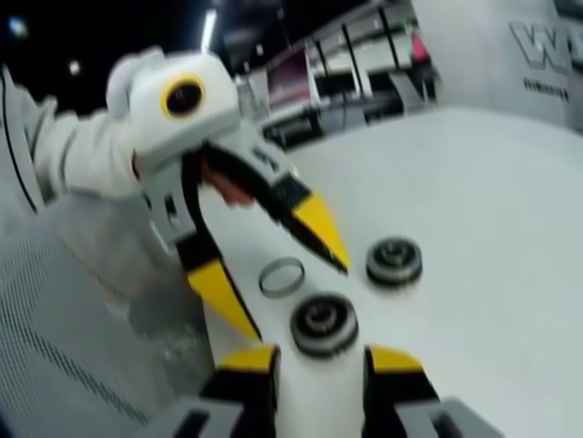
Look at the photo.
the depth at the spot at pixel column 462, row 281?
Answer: Approximately 13.1 centimeters
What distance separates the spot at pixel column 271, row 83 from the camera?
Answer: Approximately 89.0 centimeters
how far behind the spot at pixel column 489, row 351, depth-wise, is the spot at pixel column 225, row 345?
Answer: Approximately 7.4 centimeters
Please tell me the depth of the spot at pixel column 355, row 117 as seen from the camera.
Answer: Approximately 200.3 centimeters
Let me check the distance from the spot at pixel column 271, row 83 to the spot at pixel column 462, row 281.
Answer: Approximately 101.4 centimeters
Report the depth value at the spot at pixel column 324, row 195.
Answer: Approximately 32.2 centimeters
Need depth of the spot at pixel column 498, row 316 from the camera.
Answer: Approximately 9.5 centimeters
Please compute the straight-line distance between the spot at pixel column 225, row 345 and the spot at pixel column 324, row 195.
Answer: Approximately 23.3 centimeters
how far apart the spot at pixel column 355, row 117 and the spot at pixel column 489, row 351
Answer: Approximately 223.9 centimeters
